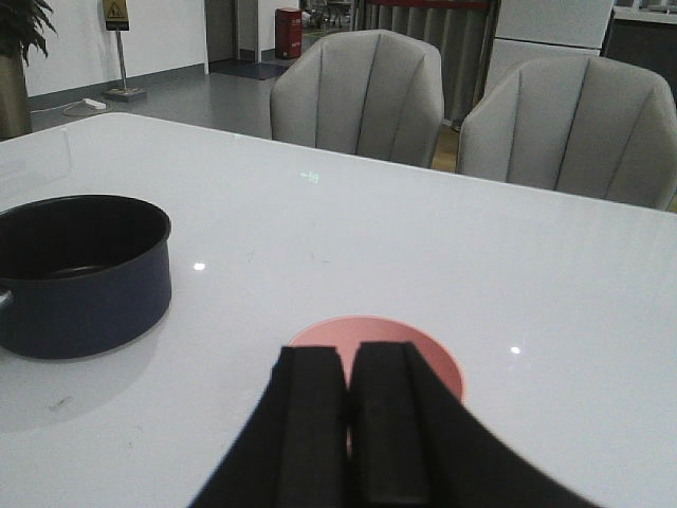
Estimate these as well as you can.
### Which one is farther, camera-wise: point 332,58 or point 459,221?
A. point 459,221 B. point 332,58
B.

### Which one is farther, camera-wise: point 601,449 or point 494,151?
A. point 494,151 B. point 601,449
A.

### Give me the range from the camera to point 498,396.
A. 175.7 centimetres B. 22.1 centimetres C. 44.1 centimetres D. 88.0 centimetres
C.

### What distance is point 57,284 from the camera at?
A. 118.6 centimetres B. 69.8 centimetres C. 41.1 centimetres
C.

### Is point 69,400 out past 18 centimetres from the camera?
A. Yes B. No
A.

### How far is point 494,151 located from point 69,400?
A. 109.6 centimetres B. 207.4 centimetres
A.

